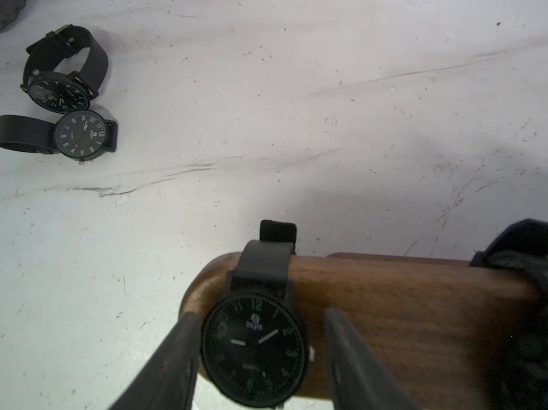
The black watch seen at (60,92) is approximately 6.3 cm in width.
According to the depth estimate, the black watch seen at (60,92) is 20.4 cm from the camera.
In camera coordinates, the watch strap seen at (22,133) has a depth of 19.4 cm.
